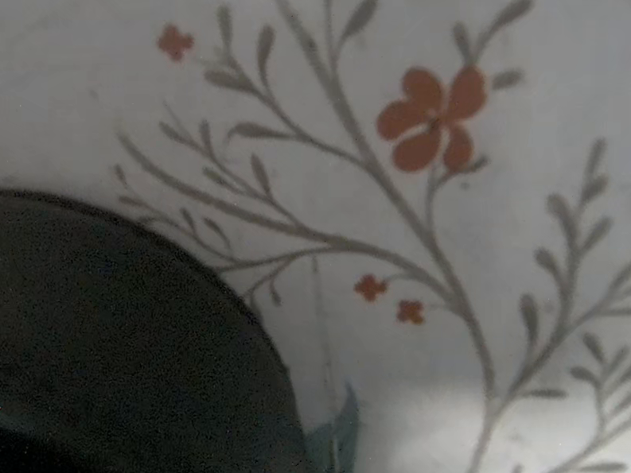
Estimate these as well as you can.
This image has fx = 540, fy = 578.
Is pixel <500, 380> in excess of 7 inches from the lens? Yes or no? no
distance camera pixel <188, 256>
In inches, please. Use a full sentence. The distance from the camera to pixel <188, 256> comes out to 3.0 inches.
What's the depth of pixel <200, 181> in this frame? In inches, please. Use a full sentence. In this image, the depth of pixel <200, 181> is roughly 2.8 inches.
